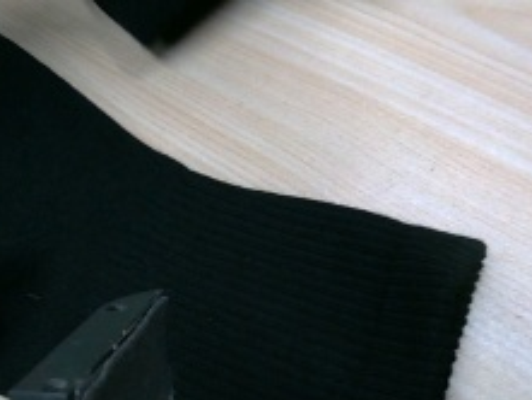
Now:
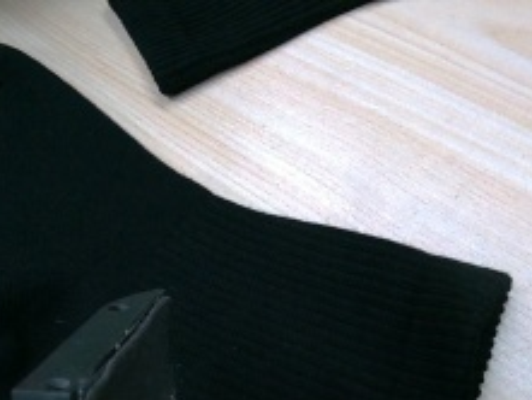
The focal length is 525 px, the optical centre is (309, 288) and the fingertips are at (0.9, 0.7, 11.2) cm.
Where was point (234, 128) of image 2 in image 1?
[210, 106]
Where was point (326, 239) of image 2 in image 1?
[302, 211]
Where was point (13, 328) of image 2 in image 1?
out of view
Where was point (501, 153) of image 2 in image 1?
[476, 126]
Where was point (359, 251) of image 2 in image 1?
[335, 222]
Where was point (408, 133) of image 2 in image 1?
[384, 109]
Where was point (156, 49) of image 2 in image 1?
[133, 11]
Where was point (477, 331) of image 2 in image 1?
[452, 295]
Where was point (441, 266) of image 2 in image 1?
[417, 235]
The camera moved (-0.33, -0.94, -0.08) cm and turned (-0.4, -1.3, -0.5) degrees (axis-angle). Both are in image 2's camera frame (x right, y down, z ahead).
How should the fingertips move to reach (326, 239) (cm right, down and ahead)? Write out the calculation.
In image 1: (302, 211)
Lens distortion: small
With the camera's turn undone = (302, 211) rotated by (0.4, 1.3, 0.5) degrees = (315, 207)
Parallax in y = 207 - 239 = -32 px
Pixels from centre = 207 - 288 = -81 px
Depth = (focal length * move down - pixels from centre * move ahead) / parallax = (525 * (-0.94) - (-81) * (-0.08)) / (-32) = (-493.5 - 6.48) / (-32) = -499.98 / (-32) = 15.6 cm
Right of the camera = (x - centre x) * depth / focal length = (326 - 309) * 15.6 / 525 = 0.5 cm
Down from the camera = (y - centre y) * depth / focal length = (239 - 288) * 15.6 / 525 = -1.5 cm
From the fingertips = (right, down, depth) - fingertips = (0.5, -1.5, 15.6) - (0.9, 0.7, 11.2) = (-0.4, -2.2, 4.4) cm
Would the fingertips close on that exact spot? no
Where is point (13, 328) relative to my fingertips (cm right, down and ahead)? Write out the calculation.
In image 1: out of view, so can't triangulate
Estimated depth ~ 15.9 cm
Right of the camera = (x - centre x) * depth / focal length = (13 - 309) * 15.9 / 525 = -9.0 cm
Down from the camera = (y - centre y) * depth / focal length = (328 - 288) * 15.9 / 525 = 1.2 cm
From the fingertips = (right, down, depth) - fingertips = (-9.0, 1.2, 15.9) - (0.9, 0.7, 11.2) = (-9.9, 0.5, 4.7) cm
Would the fingertips close on that exact spot? no
